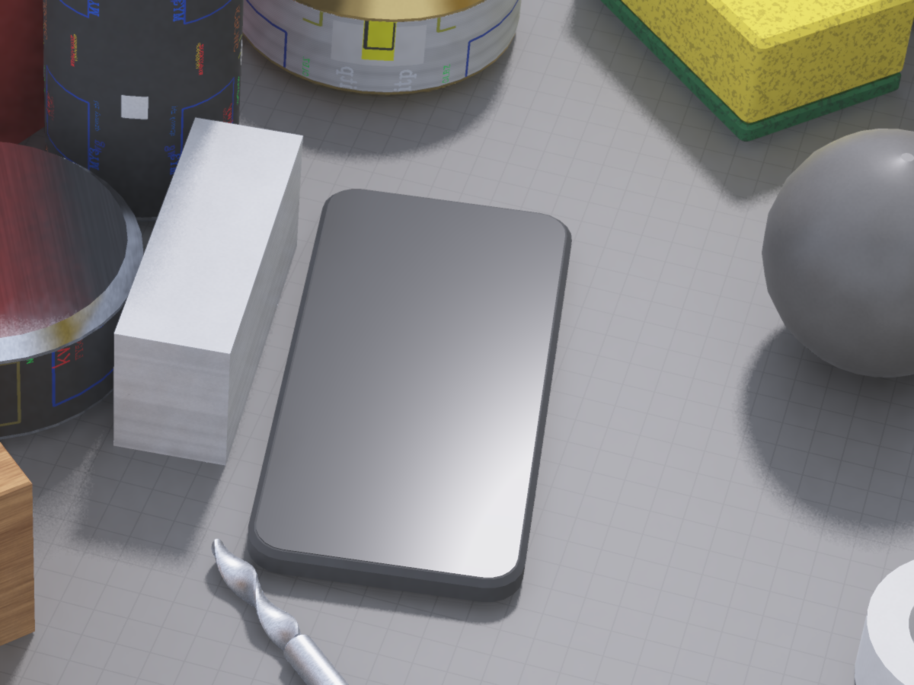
Q1. The phone @ (414,398) is less than 0.7 m from camera, true? (yes/no)
A1. no

Q2. Find the depth of the block @ (207,292).
A2. ~0.826 m

Q3. Work out how far the phone @ (414,398) is from pixel (460,37).
A3. ~0.137 m

Q4. Need depth of pixel (483,523) from the camera.
A4. ~0.817 m

Q5. I'd like the distance from the camera to pixel (209,285).
A5. ~0.828 m

